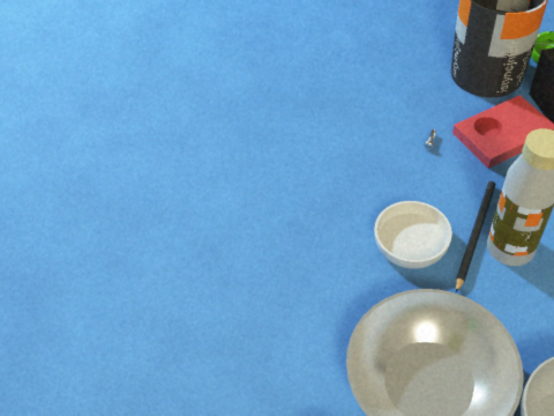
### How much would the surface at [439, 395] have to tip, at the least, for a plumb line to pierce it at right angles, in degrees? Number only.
0

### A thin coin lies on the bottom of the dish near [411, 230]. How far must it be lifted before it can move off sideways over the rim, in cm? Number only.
1.3

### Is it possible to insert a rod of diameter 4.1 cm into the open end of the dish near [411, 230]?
yes

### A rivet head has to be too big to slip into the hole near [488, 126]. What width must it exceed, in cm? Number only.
2.8

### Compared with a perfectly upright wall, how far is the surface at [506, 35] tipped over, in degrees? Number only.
1

